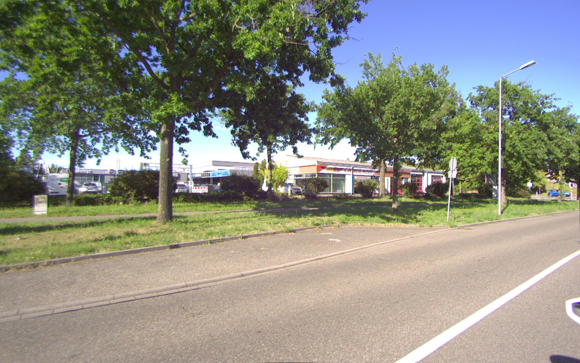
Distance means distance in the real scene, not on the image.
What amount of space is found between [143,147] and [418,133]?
1548cm

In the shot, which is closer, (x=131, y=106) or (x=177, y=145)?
(x=131, y=106)

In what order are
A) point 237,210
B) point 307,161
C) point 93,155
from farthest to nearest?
point 307,161, point 93,155, point 237,210

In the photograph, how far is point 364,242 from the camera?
28.1 ft

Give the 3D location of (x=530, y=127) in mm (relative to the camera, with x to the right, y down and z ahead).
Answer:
(17571, -3972, 21953)

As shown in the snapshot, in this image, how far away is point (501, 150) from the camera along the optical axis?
69.2ft

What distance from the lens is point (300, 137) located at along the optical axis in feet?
39.6

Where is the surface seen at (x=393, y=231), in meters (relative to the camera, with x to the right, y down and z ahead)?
(3.70, 1.66, 10.82)

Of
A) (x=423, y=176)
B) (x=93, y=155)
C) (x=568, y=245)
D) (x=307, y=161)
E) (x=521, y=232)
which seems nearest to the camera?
(x=568, y=245)

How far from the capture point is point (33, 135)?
45.3 feet

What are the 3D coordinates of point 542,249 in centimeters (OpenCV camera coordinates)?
(644, 161, 765)

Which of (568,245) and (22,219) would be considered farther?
(22,219)

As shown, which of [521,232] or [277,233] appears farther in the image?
[521,232]

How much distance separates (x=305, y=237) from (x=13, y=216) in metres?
12.3

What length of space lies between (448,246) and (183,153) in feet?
30.6

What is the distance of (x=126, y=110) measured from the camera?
9621mm

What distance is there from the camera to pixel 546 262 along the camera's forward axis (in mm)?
6341

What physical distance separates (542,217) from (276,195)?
656 inches

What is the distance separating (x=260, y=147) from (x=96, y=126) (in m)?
9.98

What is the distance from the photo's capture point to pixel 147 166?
18.0m

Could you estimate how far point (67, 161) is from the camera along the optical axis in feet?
50.7

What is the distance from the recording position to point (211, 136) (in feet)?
56.2

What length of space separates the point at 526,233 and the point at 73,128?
19.9 metres
